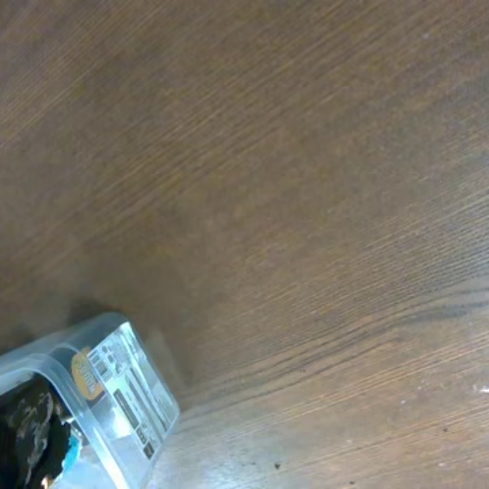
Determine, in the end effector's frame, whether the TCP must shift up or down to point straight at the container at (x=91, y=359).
down

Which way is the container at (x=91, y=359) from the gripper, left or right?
left

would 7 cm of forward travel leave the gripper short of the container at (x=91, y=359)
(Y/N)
Y

